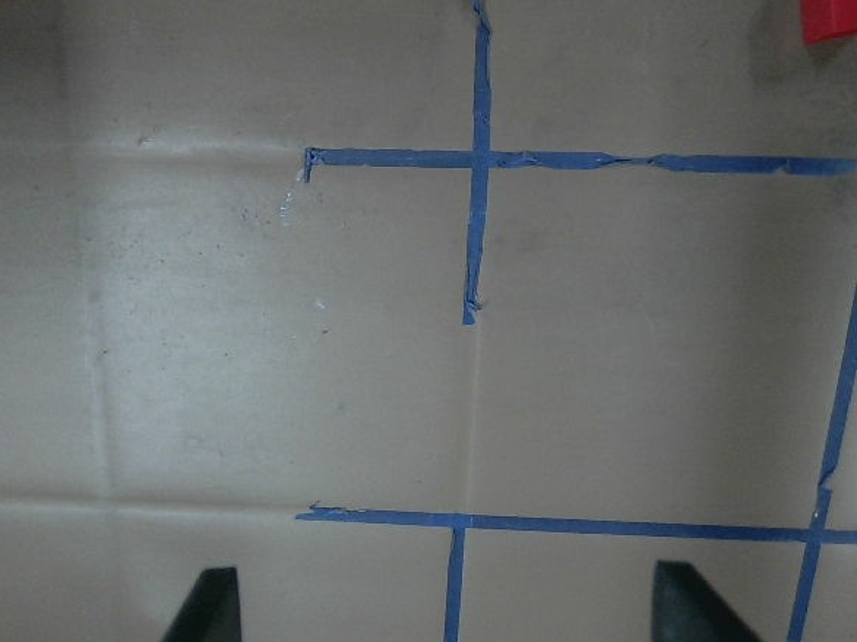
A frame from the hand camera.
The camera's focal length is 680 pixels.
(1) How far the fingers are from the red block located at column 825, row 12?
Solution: 37.3 centimetres away.
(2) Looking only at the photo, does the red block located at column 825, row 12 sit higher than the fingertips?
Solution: Yes.
